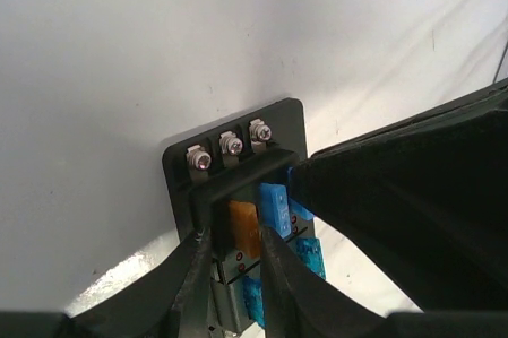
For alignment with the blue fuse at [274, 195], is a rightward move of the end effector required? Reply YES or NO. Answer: YES
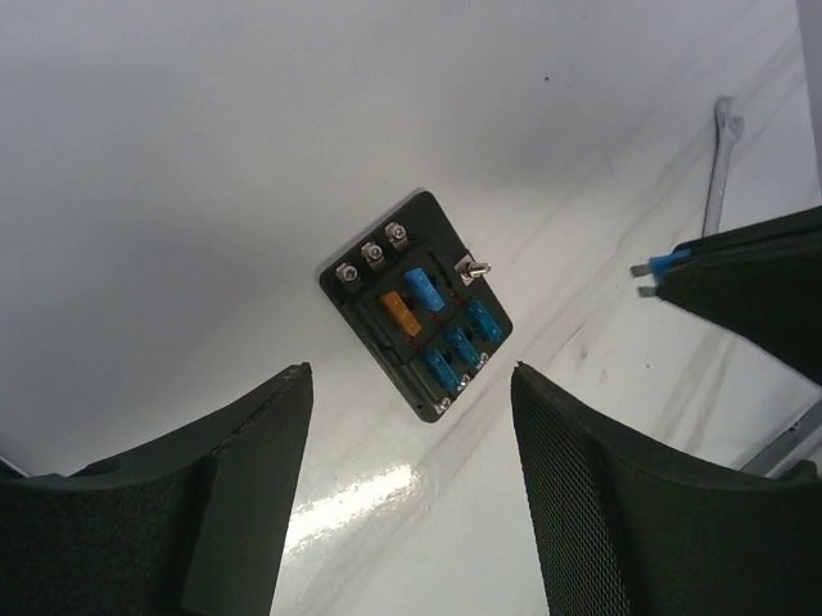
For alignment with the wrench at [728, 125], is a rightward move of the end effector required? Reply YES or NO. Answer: YES
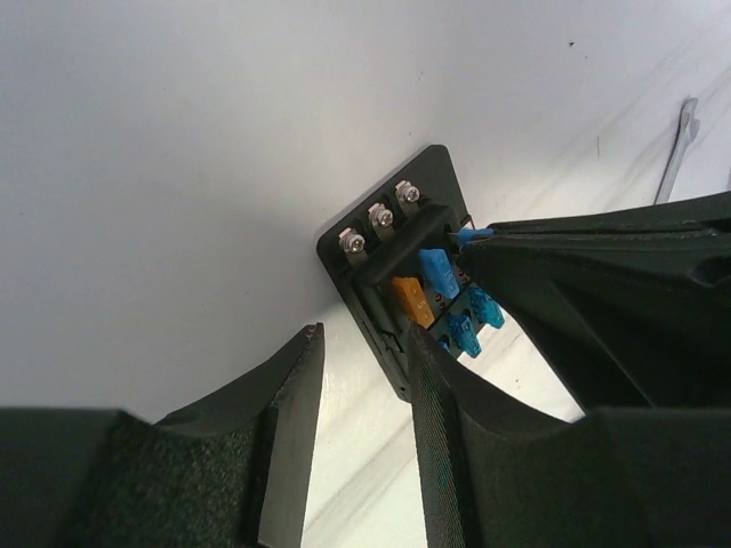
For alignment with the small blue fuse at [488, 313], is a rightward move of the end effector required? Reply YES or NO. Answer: YES
